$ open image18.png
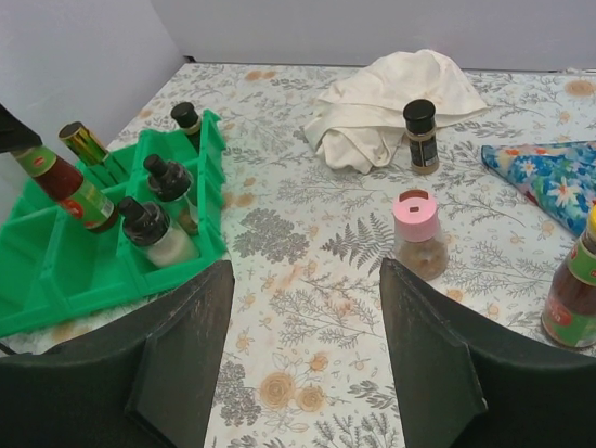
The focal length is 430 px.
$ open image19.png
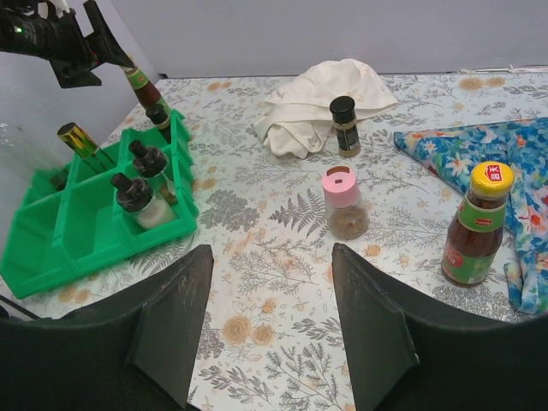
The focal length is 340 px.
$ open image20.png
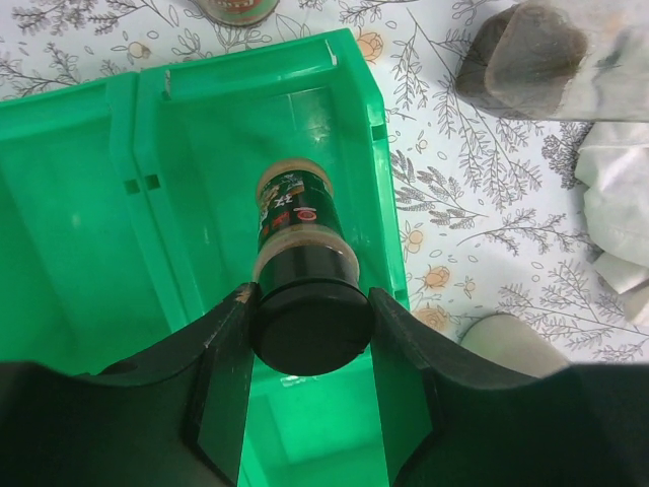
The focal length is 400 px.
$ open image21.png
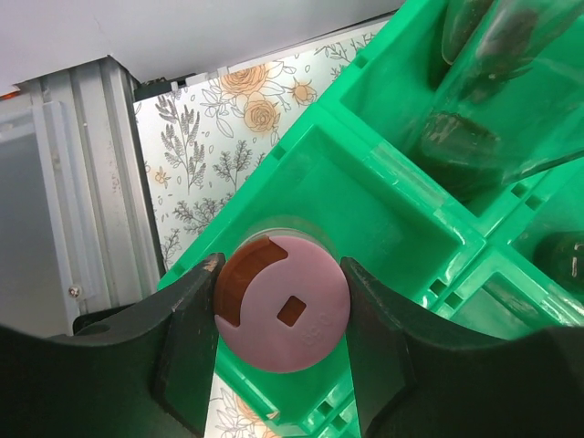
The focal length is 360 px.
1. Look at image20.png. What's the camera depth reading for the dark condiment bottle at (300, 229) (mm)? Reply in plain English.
Approximately 147 mm.
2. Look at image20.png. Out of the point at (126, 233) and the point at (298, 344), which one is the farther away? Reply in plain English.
It would be the point at (126, 233).
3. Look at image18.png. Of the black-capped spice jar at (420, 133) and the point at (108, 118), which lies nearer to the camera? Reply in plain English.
That's the black-capped spice jar at (420, 133).
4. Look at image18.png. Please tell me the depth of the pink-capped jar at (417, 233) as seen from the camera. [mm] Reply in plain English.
Depth: 446 mm.
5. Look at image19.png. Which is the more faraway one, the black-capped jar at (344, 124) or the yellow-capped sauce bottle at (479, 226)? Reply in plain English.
The black-capped jar, I'd say.
